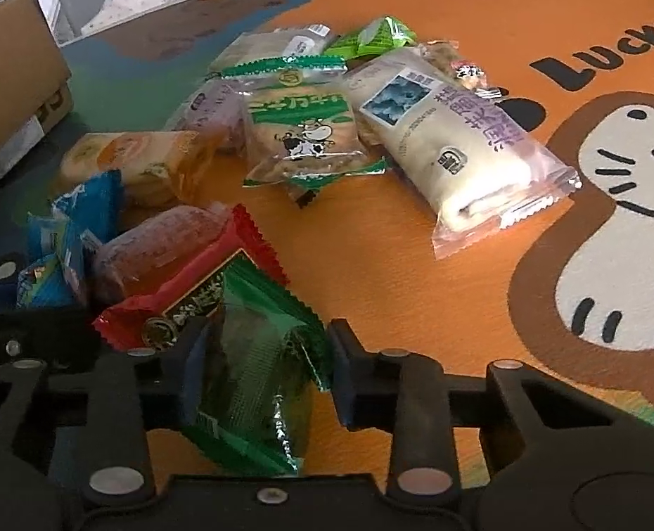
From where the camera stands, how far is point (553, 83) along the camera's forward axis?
10.78 inches

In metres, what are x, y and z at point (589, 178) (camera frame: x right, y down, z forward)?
(0.120, -0.036, 0.215)

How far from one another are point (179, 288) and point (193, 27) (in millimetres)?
361

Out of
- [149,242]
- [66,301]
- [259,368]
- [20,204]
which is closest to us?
[259,368]

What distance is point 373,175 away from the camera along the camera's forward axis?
0.793 ft

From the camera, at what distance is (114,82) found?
386 mm

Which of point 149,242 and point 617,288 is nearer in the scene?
point 617,288

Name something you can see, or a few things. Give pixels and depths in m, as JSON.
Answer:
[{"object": "green-topped biscuit pack", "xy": [303, 134], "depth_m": 0.229}, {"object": "red packet", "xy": [187, 296], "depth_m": 0.174}, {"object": "green snack packet", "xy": [257, 373], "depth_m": 0.128}]

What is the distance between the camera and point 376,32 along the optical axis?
0.285 m

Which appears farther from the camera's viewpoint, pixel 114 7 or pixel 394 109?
pixel 114 7

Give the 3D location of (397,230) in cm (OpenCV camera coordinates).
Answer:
(2.9, -1.4, 21.4)

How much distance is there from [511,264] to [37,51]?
1.063 ft

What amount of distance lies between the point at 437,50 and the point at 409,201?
116 mm

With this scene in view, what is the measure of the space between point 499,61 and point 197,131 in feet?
0.628

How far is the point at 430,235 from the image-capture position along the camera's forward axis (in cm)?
20.9

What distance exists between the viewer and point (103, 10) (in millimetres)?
923

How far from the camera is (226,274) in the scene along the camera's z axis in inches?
5.97

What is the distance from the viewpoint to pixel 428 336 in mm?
176
